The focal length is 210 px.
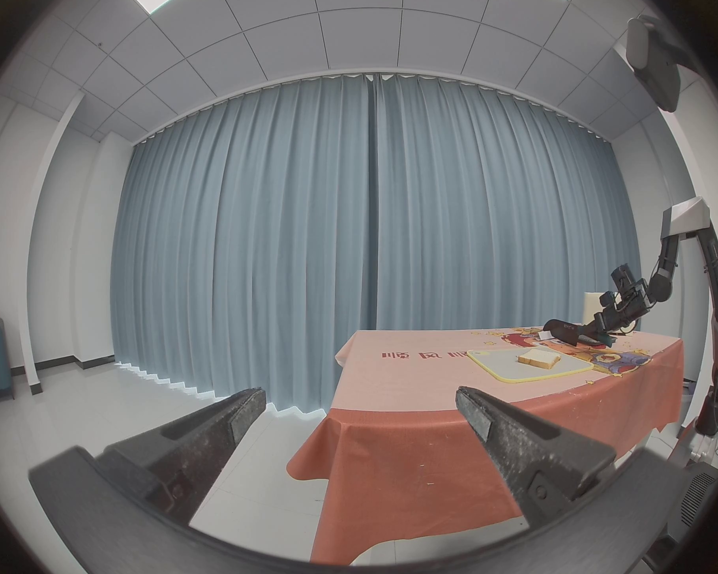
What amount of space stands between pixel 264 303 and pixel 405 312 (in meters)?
0.961

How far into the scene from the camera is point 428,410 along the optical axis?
0.234 m

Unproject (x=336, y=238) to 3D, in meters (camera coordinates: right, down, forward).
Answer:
(-0.145, -0.306, 1.290)

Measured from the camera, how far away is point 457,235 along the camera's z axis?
1289 mm

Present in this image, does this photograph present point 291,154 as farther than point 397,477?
Yes

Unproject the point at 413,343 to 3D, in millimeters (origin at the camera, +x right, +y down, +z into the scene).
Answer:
(165, 168, 598)

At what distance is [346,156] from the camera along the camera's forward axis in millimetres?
1327

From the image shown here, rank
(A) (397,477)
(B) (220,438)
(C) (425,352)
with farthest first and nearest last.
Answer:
1. (C) (425,352)
2. (A) (397,477)
3. (B) (220,438)

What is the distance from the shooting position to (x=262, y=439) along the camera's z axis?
99.3cm

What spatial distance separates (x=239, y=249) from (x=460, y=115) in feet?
6.876

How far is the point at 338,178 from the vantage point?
4.285 feet

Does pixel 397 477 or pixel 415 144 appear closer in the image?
pixel 397 477

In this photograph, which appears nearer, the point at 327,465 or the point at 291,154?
the point at 327,465

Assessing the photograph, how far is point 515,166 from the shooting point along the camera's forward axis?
1269 mm

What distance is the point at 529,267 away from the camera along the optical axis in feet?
4.152

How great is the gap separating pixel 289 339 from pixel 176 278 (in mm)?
1148

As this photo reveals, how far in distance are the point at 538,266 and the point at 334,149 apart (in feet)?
5.720

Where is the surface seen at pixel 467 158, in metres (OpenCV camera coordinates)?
(0.827, -0.976, 1.301)

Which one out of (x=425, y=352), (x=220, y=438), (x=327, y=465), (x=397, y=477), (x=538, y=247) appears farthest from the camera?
(x=538, y=247)

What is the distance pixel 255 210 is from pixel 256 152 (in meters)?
0.544

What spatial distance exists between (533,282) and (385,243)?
115.5cm

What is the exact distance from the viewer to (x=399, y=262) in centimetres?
129.8

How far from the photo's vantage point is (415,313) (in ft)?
4.210
